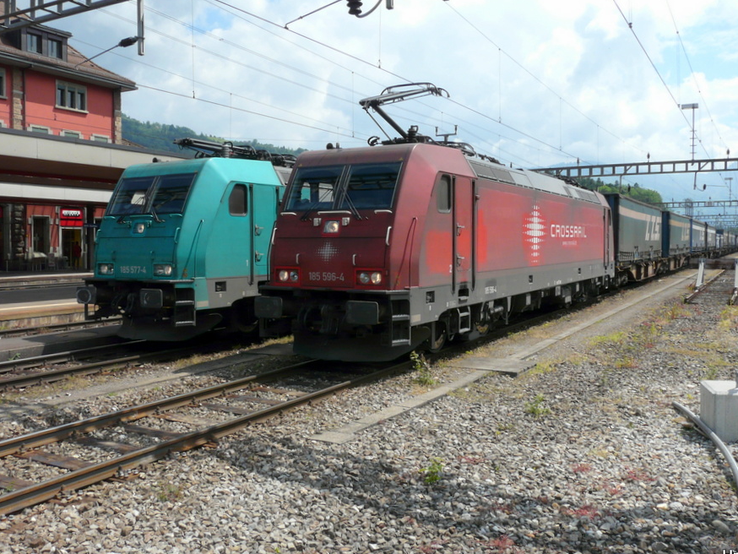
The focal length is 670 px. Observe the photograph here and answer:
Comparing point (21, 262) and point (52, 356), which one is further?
point (21, 262)

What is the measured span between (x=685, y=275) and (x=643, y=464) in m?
34.1

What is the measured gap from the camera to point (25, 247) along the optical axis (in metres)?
36.2

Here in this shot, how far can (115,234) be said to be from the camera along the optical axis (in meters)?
11.5

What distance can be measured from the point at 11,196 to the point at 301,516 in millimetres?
26123

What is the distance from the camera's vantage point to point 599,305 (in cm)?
2022

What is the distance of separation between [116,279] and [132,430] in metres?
4.95

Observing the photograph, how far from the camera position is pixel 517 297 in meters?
13.5

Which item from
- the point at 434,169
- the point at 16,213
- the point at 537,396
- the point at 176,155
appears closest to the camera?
the point at 537,396

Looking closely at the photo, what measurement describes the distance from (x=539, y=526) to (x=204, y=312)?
789 centimetres

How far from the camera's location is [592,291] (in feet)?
66.9

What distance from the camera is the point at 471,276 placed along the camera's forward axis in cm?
1087

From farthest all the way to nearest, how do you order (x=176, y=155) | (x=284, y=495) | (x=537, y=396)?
(x=176, y=155) > (x=537, y=396) > (x=284, y=495)

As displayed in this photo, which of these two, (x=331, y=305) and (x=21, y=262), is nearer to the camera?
(x=331, y=305)

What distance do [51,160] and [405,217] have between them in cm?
1990

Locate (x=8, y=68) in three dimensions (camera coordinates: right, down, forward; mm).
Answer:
(-18926, -10938, 34520)

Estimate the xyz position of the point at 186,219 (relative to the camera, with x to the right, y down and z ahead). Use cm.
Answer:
(-296, -92, 1072)

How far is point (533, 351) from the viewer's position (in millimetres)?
11583

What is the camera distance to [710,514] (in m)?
4.89

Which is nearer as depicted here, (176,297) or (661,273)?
(176,297)

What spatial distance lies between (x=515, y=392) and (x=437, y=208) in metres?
2.87

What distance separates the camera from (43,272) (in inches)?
1332

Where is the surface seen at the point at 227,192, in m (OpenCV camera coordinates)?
(-2.41, -1.45, 11.30)
